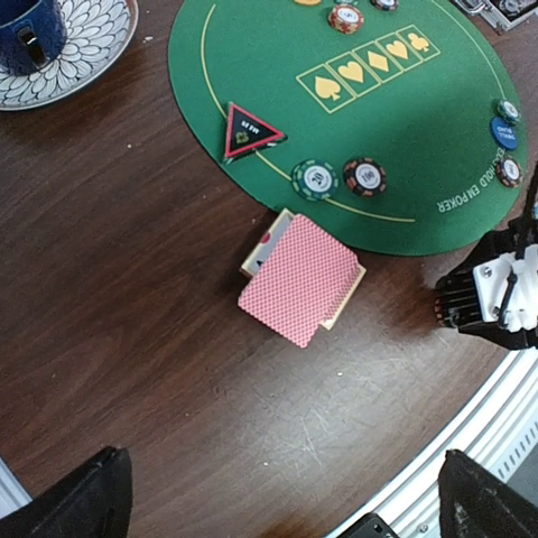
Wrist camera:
Would moving the gripper left in the camera's view bring it closer to the dark blue cup?
yes
Scanning this photo from top to bottom, which of the dark blue cup or the green chip at 315,179 do you reach last?
the green chip
Would a rule saying the gripper must be to the left of the dark blue cup, in the camera's view, be satisfied?
no
If the photo is rotated 90 degrees clockwise, which ends up farther left: the dark blue cup or the green chip at 315,179?
the green chip
